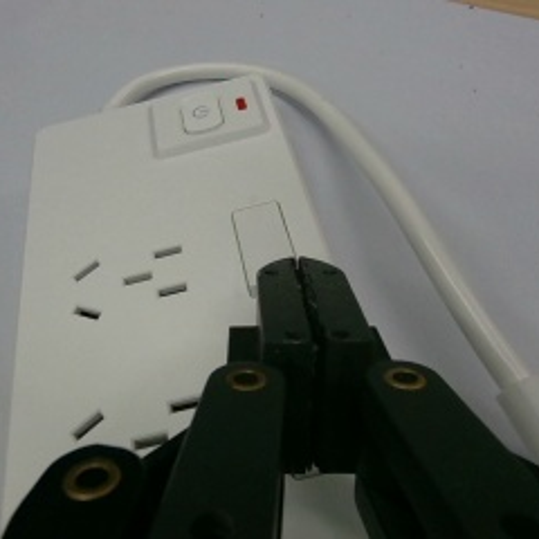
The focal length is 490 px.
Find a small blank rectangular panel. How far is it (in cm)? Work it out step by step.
Location: (263, 241)
Endpoints: (238, 254), (290, 240)
Apparent span = sqrt((290 - 238)**2 + (254 - 240)**2) = 54 px
Physical span ~ 1.4 cm
Distance = focal length * physical span / apparent span = 490 * 1.4 / 54 = 12.7 cm
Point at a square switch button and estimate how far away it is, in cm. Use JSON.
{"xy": [196, 120], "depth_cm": 15.9}
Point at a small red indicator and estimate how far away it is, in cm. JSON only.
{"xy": [243, 106], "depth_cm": 16.1}
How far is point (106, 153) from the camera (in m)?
0.161
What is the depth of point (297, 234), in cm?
13.1
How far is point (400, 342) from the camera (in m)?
0.137
